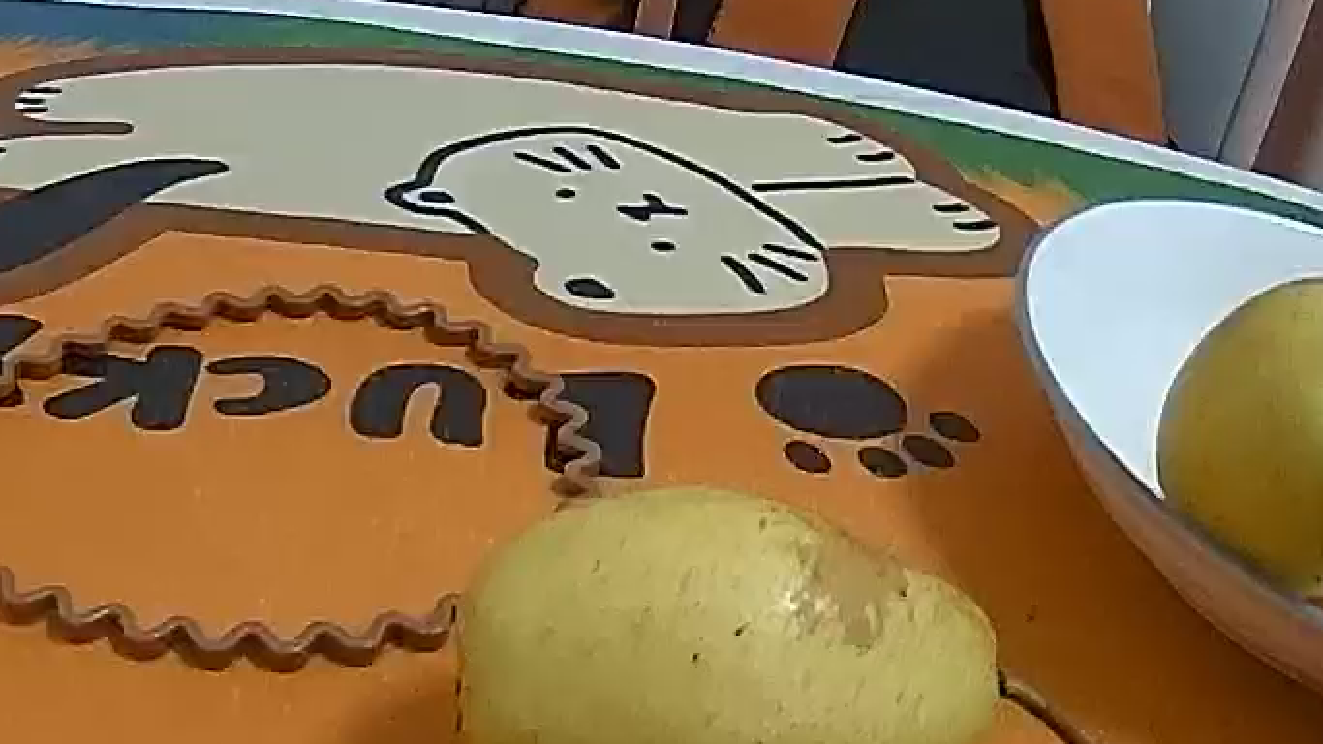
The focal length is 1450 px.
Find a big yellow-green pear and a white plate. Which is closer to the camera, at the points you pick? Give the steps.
Big yellow-green pear: pixel (704, 684), depth ≈ 19.1 cm
White plate: pixel (1124, 283), depth ≈ 36.8 cm
Depths: 19.1 < 36.8
Closer to the camera: big yellow-green pear
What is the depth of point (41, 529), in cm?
25.9
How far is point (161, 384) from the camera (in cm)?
30.2
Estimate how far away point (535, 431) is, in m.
0.316
